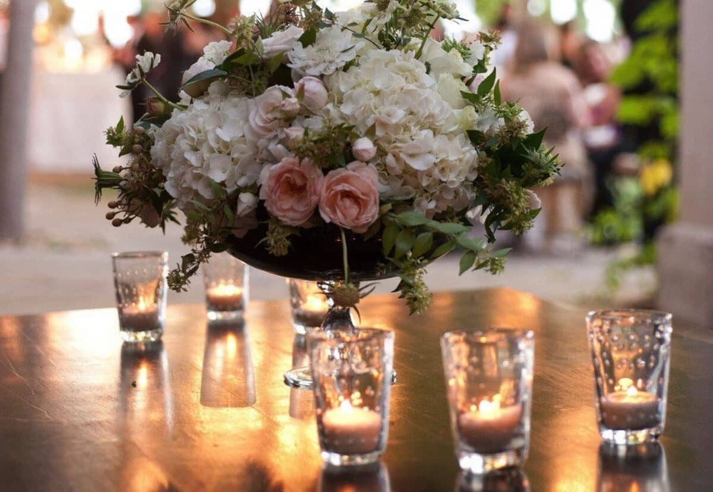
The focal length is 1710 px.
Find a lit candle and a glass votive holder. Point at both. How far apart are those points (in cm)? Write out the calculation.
Lit candle: at (489, 425), depth ~ 128.4 cm
Glass votive holder: at (489, 396), depth ~ 128.5 cm
Difference across the image ~ 2.3 cm
Depth difference = 128.5 - 128.4 = 0.1 cm
Distance = sqrt(difference across the image**2 + depth difference**2) = sqrt(2.3**2 + 0.1**2) = 2.3 cm
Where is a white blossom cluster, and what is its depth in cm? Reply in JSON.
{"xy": [411, 124], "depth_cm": 148.1}
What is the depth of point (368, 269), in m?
1.54
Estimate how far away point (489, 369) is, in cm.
128.4
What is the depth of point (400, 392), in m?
1.55
